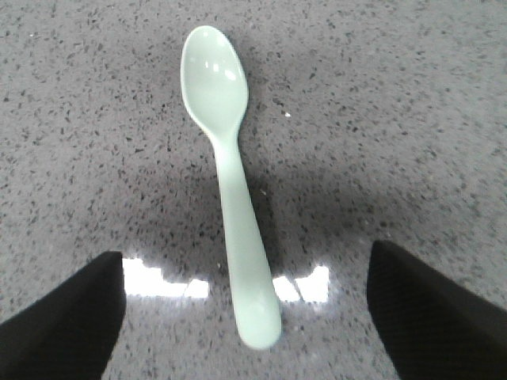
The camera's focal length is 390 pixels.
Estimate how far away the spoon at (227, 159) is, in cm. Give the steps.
Real span ≈ 16.2 cm
Edges: (201, 26), (266, 347)
Span in pixels = √((266 − 201)² + (347 − 26)²) = 328 px
Distance = focal length × real span / span in pixels = 390 × 16.2 / 328 = 19.3 cm
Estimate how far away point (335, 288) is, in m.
0.202
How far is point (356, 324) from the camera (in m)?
0.201
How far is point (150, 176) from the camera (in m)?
0.203
